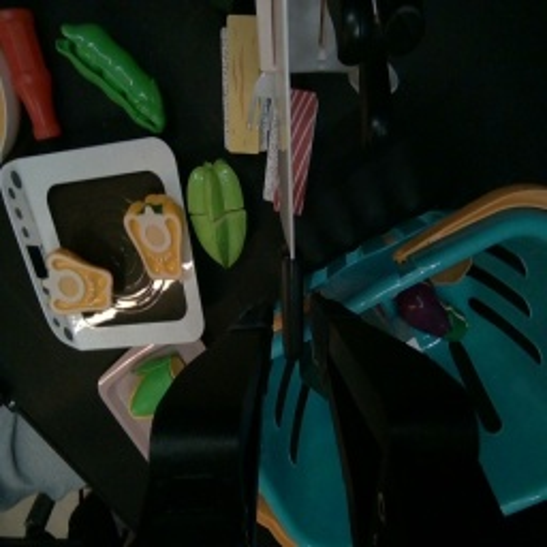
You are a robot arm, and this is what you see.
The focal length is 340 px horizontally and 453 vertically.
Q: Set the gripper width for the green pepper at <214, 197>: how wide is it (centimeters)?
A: Best guess: 4.8 cm.
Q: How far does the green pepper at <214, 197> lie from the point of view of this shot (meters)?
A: About 0.291 m from the camera.
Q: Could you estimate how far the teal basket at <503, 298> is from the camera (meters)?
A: Roughly 0.285 m.
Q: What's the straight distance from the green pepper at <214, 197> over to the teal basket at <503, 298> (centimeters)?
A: Best guess: 25.6 cm.
